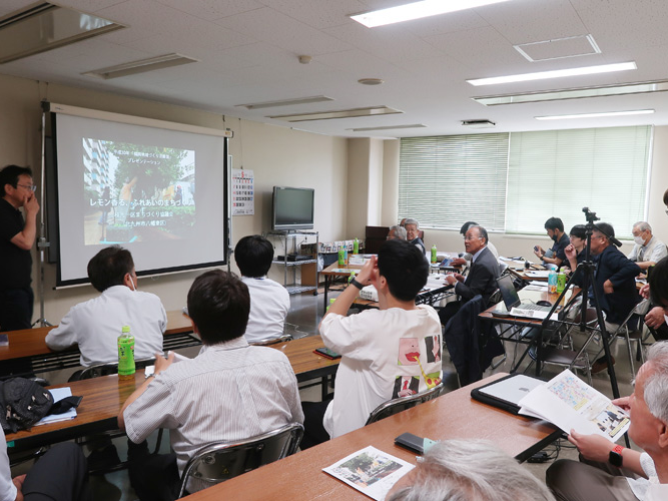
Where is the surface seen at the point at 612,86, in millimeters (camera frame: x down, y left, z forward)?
(-1595, -2712, 4601)

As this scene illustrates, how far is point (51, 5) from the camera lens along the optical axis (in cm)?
276

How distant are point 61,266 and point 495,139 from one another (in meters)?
6.92

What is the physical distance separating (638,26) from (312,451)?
3.17 meters

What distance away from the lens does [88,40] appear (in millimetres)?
3373

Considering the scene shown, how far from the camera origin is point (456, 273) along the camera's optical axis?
224 inches

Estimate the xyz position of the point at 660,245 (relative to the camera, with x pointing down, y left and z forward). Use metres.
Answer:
(-0.06, -4.04, 5.85)

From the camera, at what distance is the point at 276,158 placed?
24.8 feet

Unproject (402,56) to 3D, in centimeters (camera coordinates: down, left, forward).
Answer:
(-149, -53, 364)

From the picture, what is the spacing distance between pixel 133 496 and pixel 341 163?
7.25 metres

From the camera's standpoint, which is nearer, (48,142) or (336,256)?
(48,142)

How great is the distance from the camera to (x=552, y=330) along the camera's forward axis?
413 cm

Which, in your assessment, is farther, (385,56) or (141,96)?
(141,96)

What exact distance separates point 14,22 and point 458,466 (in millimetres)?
3720

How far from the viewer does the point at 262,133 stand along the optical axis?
23.9ft

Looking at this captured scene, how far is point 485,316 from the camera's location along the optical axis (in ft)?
11.9

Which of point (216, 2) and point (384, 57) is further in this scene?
point (384, 57)

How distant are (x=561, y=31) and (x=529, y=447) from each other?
2695mm

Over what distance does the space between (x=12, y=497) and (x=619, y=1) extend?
337 centimetres

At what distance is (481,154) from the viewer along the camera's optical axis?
27.7 ft

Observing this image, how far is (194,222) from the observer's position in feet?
20.4

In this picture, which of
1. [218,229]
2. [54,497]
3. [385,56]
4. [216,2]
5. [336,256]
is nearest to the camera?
[54,497]

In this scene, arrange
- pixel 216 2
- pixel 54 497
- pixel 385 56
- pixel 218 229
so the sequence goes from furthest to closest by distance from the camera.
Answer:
1. pixel 218 229
2. pixel 385 56
3. pixel 216 2
4. pixel 54 497
